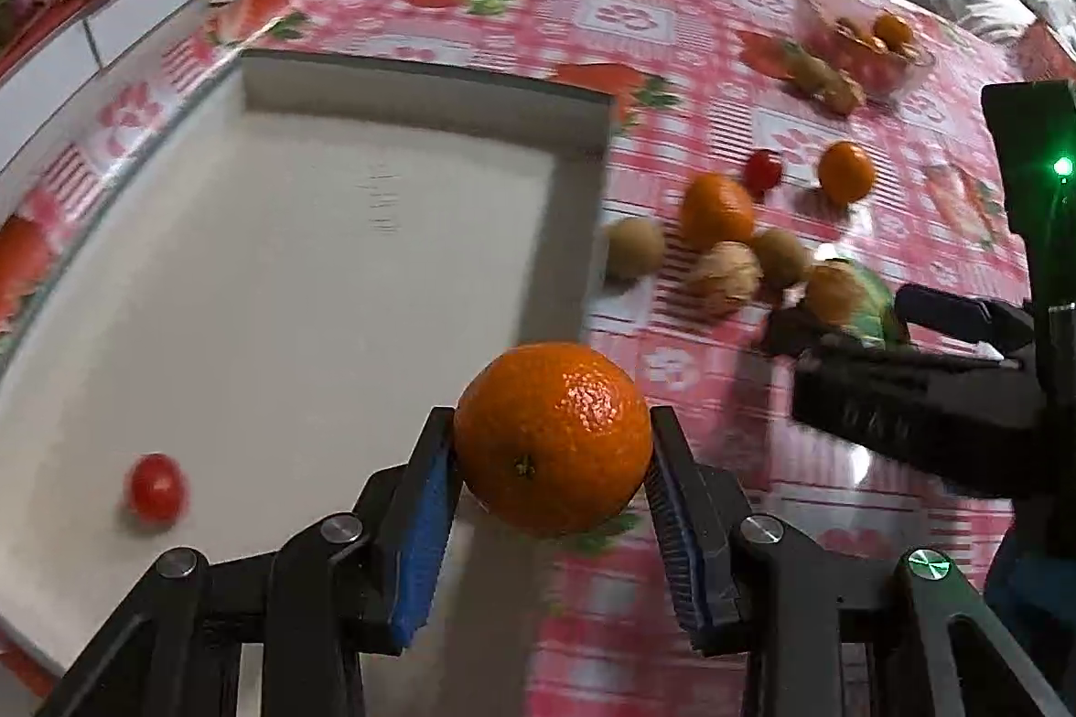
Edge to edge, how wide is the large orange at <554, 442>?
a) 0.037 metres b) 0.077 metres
a
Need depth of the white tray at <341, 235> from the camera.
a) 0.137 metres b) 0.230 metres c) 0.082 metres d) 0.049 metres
b
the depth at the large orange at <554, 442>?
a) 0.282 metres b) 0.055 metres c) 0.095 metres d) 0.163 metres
c
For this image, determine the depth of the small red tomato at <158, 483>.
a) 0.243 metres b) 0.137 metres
b
